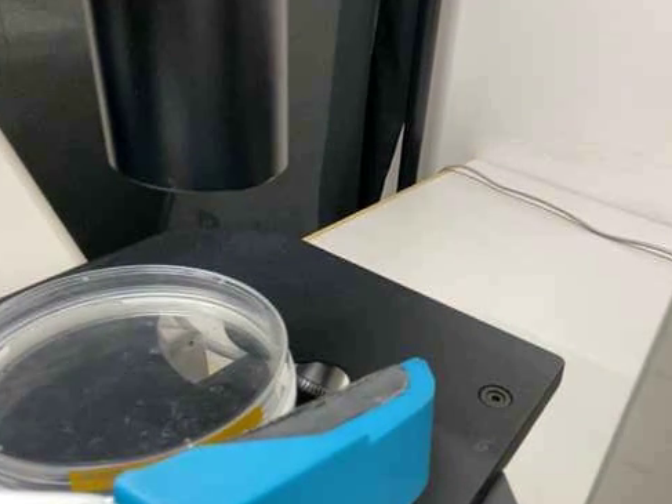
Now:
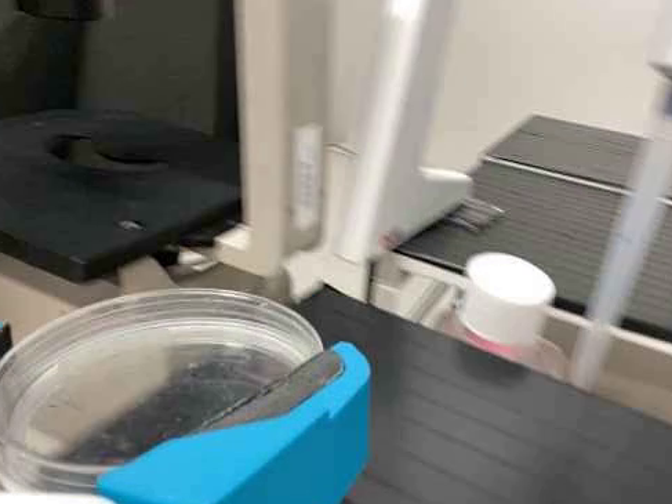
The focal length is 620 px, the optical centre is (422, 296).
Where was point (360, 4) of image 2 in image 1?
[509, 3]
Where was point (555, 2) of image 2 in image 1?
out of view
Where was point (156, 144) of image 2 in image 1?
[332, 316]
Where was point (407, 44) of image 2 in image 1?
out of view
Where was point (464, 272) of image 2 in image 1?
out of view
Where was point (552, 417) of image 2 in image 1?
out of view
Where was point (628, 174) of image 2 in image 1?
out of view
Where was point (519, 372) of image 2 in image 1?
out of view
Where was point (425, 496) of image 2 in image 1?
out of view
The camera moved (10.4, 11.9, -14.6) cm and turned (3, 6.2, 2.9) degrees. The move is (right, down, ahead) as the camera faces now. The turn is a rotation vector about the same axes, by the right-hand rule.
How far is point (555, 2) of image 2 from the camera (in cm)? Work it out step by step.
Same point in image 1: out of view, so can't triangulate
Depth by eye ≈ 89.4 cm
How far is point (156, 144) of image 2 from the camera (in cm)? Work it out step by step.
Same point in image 1: (332, 316)
Lens distortion: small
With the camera's turn undone = (332, 316) rotated by (-3, -6.2, -2.9) degrees = (264, 356)
Shift in y = 356 - 144 = 212 px
Pixels from centre = 356 - 296 = 60 px
Depth = (focal length * move down - pixels from centre * move ahead) / shift = (620 * 11.9 - 60 * (-14.6)) / 212 = (7378 - (-876)) / 212 = 8254 / 212 = 38.9 cm
